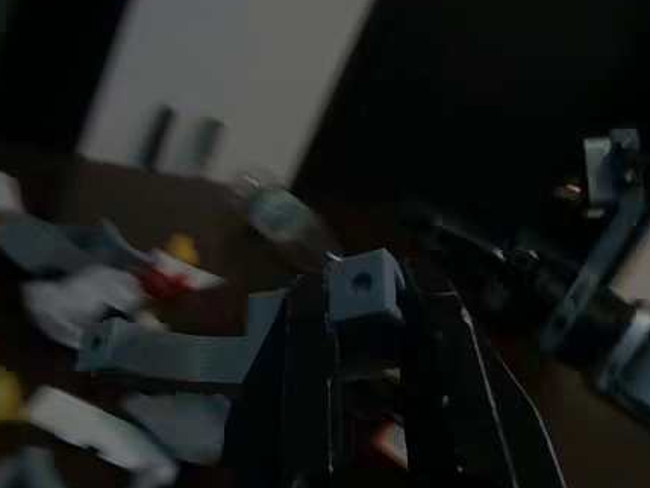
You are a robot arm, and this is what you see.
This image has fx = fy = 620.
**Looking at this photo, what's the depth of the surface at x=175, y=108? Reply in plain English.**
Looks like 957 mm.

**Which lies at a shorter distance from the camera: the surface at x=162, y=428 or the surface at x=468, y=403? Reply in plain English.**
The surface at x=468, y=403, it seems.

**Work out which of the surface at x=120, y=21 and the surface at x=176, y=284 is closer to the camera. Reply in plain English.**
I'd say the surface at x=176, y=284.

